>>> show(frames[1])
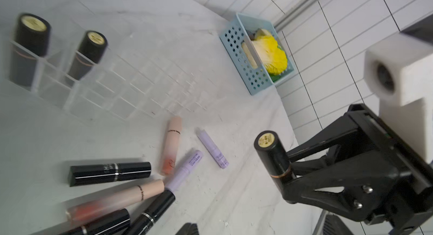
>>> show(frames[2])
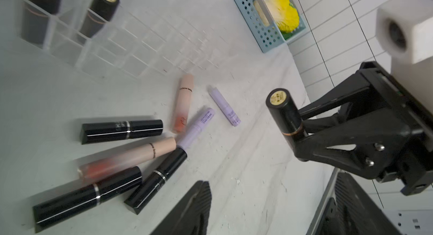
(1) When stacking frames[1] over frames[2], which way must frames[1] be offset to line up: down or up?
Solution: up
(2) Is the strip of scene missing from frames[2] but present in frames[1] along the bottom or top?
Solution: top
